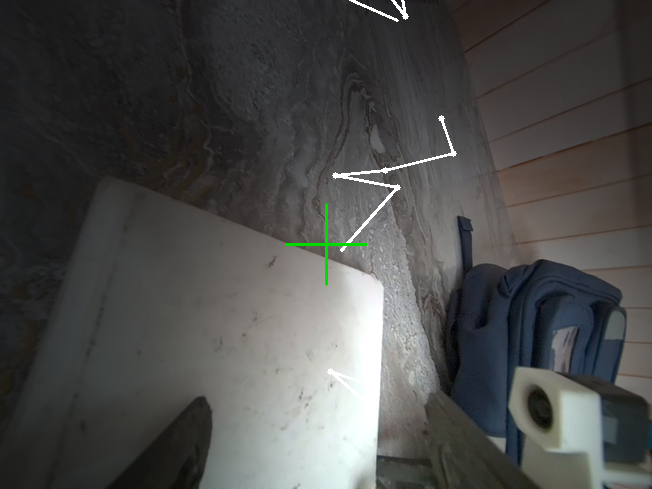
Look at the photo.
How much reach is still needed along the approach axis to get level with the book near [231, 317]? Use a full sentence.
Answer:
Measured along the approach axis, the fingertips are short of the book near [231, 317] by 0.021 m.
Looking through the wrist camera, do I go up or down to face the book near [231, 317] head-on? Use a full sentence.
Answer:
In image space, the end effector points at the book near [231, 317] after moving up.
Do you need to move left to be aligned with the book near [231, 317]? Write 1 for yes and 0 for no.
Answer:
1
